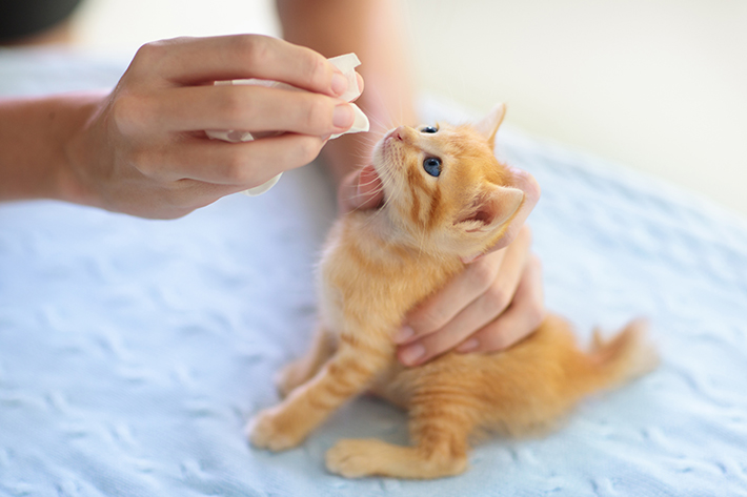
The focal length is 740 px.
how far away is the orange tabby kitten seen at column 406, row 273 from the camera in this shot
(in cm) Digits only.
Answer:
32.2
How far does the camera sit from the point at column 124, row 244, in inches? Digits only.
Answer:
16.5
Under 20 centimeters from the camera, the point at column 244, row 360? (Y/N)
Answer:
N
